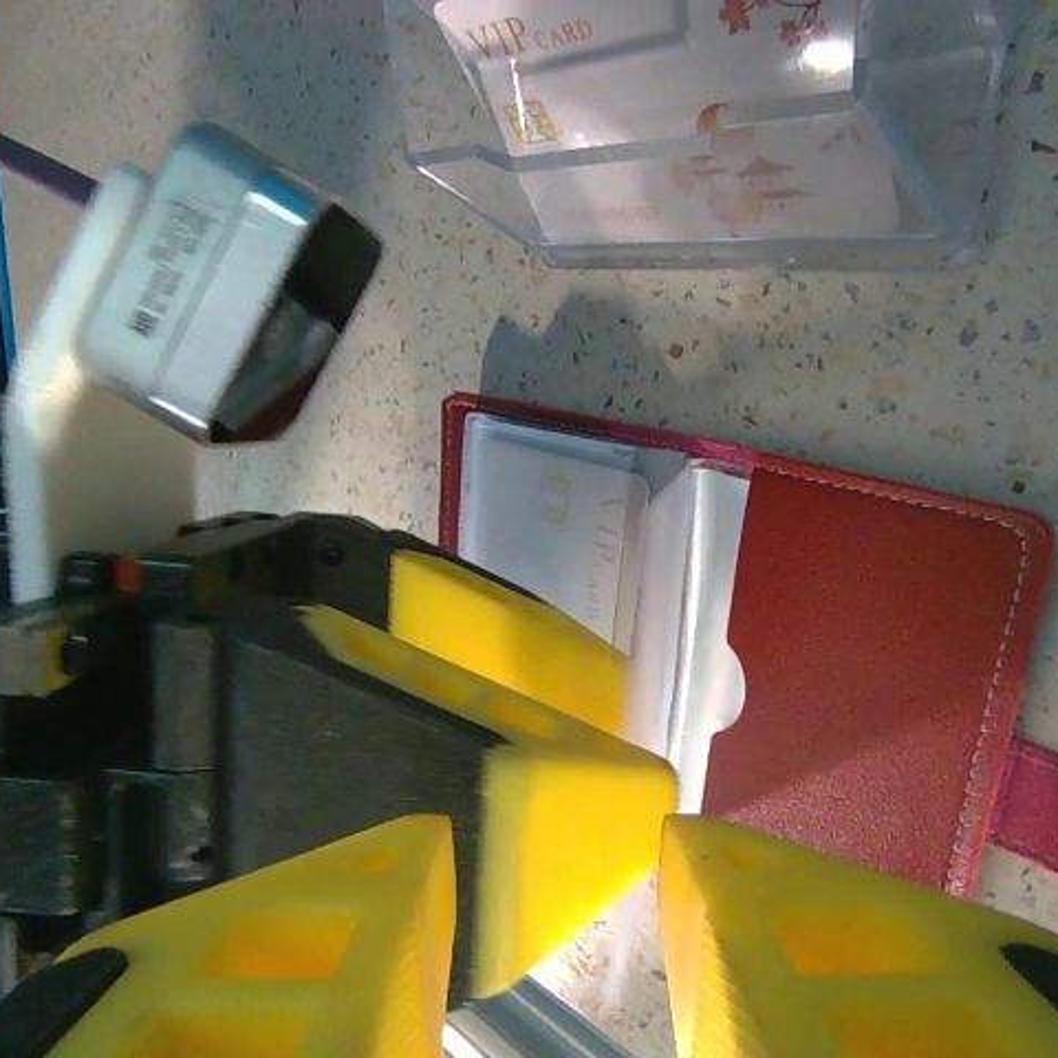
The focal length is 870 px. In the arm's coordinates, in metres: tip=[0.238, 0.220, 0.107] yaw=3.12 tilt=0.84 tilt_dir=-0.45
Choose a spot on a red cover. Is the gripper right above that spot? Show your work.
Red cover: at (884, 607)
Where the gripper would land: (909, 678)
Offset right in the image: about -0.005 m
Offset up in the image: about 0.013 m
Image right, in the arm's axes = (cos(yaw), sin(yaw)) = (cos(3.12), sin(3.12)) = (-1.000, 0.022)
Image up, in the arm's axes = (-sin(yaw), cos(yaw)) = (-0.022, -1.000)
Move = offset right * image right + offset up * image up = -0.005 * (-1.000, 0.022) + 0.013 * (-0.022, -1.000) = (0.005, -0.013) m
New position = tip + move = (0.238, 0.220) + (0.005, -0.013) = (0.243, 0.207) m
Length of the move = sqrt(0.005^2 + (-0.013)^2) = 0.014 m
Lined up (within 0.02 m)? 0.014 < 0.02, so yes
